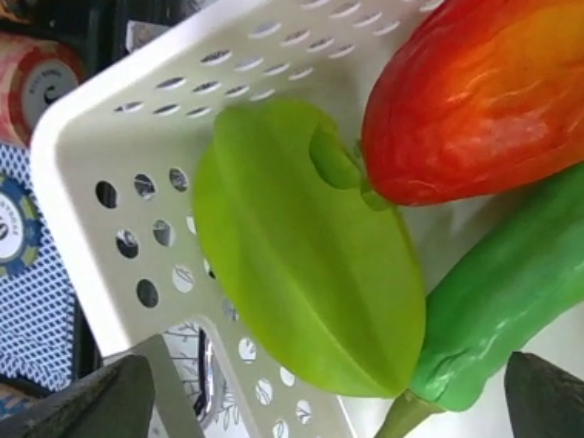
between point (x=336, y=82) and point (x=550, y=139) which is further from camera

point (x=336, y=82)

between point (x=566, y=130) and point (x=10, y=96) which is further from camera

point (x=10, y=96)

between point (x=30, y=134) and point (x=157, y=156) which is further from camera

point (x=30, y=134)

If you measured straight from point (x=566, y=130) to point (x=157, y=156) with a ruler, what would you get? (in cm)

11.9 cm

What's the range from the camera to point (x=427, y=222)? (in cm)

21.9 cm

